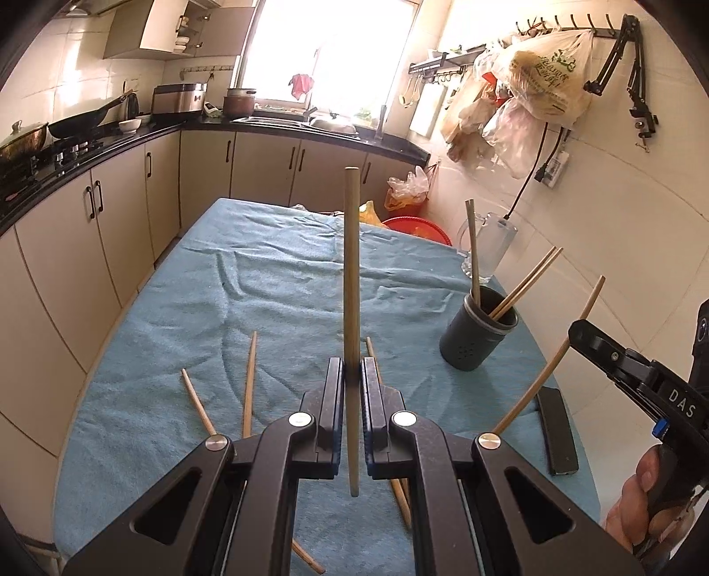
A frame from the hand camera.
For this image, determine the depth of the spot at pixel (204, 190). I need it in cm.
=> 137.2 cm
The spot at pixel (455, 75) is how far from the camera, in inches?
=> 40.4 in
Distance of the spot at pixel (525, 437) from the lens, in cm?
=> 28.8 cm
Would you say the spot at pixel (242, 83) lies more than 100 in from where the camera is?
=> no
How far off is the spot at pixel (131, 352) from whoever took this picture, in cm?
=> 23.2 cm
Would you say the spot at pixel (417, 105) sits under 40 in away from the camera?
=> no
